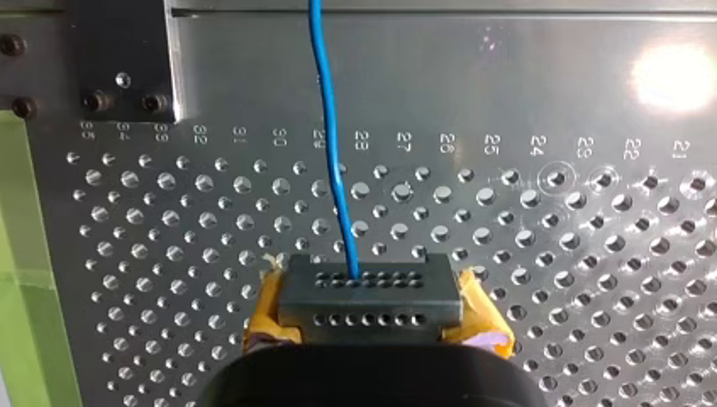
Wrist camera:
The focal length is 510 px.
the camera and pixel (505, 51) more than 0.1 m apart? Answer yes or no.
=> yes
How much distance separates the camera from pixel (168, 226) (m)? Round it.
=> 0.27 m
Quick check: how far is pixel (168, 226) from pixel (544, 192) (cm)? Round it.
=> 19 cm
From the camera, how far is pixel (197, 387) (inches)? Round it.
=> 12 in
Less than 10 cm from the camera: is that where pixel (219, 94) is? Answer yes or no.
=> no
